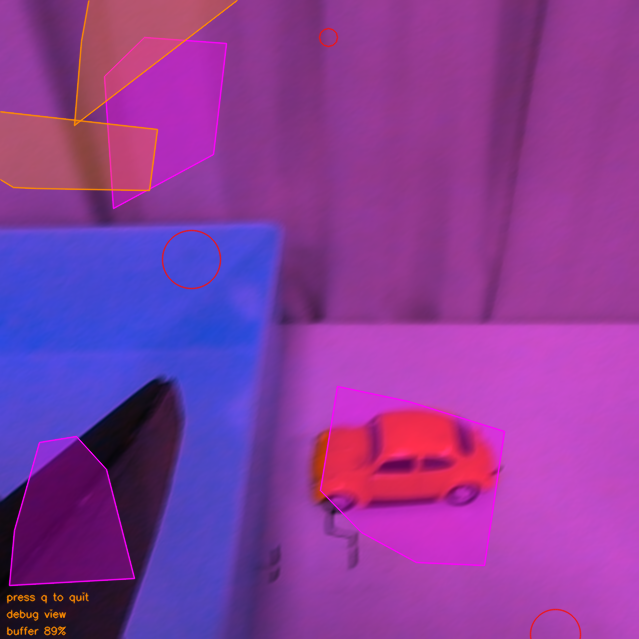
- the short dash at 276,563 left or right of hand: left
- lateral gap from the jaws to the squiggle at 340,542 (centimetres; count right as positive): -3.0
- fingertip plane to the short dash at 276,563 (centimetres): 14.6
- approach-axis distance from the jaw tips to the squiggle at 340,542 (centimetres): 15.9
